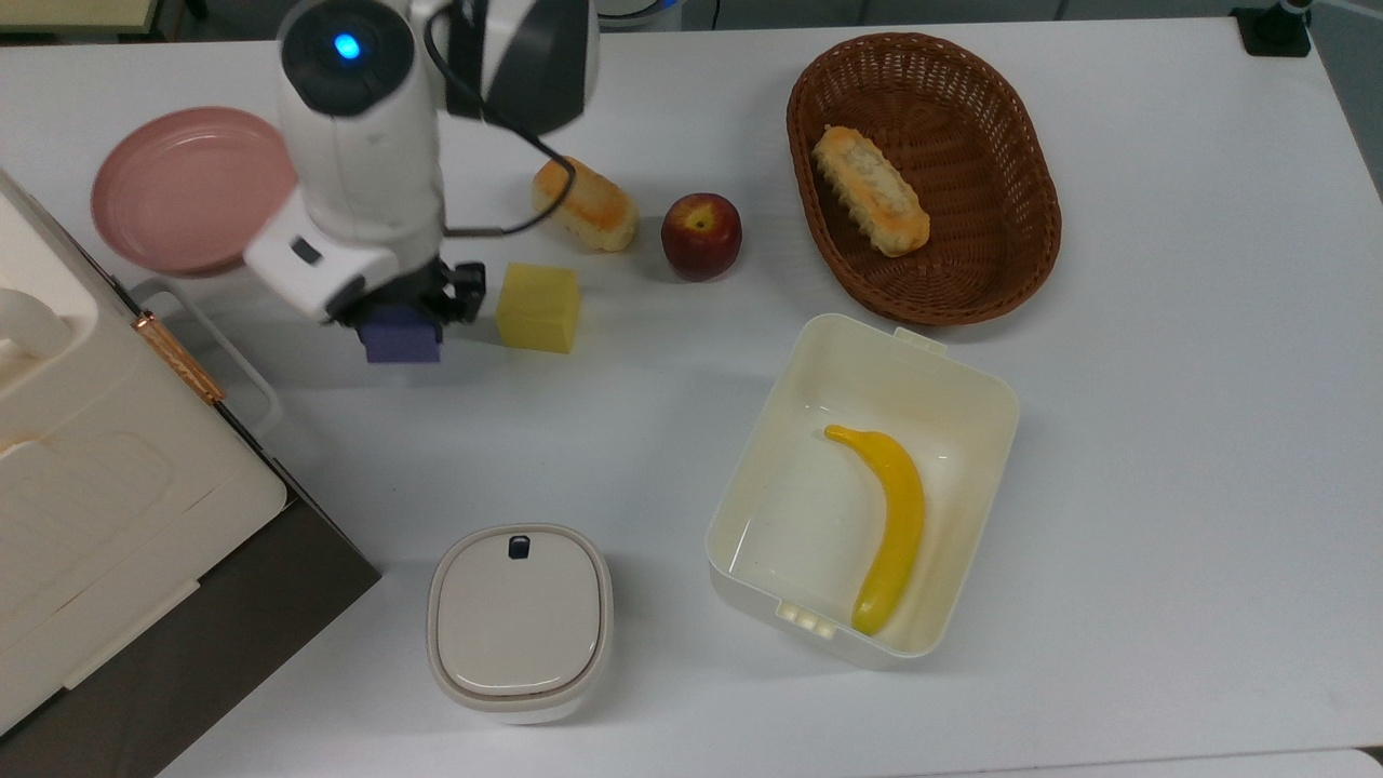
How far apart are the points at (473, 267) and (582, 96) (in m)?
0.20
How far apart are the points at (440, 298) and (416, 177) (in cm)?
23.6
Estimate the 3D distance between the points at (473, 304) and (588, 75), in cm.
23.3
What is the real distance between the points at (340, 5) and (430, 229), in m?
0.16
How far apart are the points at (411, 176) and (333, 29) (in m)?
0.09
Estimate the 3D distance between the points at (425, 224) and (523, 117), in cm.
9.2
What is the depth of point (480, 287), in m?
0.74
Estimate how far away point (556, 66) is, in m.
0.58
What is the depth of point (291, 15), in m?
0.50
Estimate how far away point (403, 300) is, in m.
0.69
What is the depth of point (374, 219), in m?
0.58
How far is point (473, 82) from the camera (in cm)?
58.2
